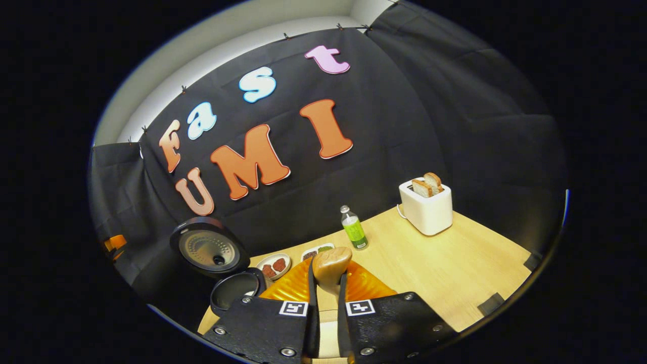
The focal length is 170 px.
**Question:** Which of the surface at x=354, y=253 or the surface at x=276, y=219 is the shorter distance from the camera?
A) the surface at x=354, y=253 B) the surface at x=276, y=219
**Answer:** A) the surface at x=354, y=253

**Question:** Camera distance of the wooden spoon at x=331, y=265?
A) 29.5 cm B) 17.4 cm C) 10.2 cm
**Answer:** C) 10.2 cm

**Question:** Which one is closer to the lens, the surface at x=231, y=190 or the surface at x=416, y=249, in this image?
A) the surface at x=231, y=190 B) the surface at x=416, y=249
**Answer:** B) the surface at x=416, y=249

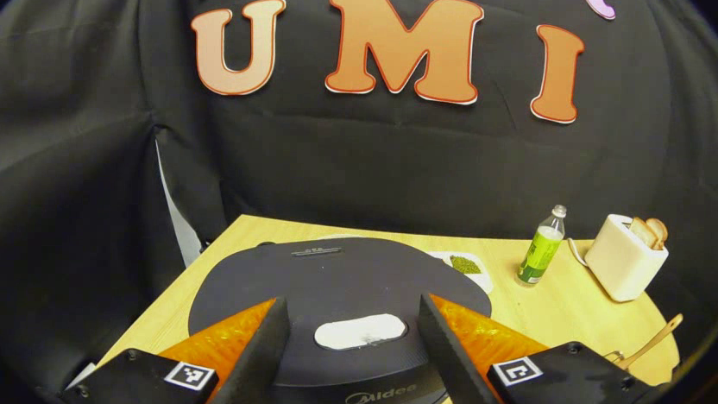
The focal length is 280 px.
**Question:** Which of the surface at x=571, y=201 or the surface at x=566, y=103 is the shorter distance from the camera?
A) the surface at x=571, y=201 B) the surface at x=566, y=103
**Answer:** B) the surface at x=566, y=103

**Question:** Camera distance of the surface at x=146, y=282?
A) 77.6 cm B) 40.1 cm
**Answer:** A) 77.6 cm

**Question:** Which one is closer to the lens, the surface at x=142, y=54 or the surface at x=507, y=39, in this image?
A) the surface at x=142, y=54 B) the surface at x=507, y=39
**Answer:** B) the surface at x=507, y=39

